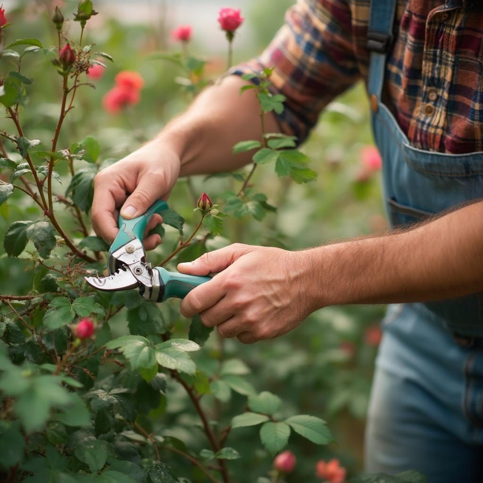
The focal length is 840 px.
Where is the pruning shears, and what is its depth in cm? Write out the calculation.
Position in the image: (139, 266)
Opposite edges: (116, 238), (182, 297)
Apparent span = sqrt((182 - 116)^2 + (297 - 238)^2) = 89 px
Actual span ≈ 9.7 cm
Depth = focal length * actual span / apparent span = 840 * 9.7 / 89 = 91.6 cm
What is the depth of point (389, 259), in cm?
91.5
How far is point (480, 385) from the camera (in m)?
1.188
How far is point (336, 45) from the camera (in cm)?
116.5
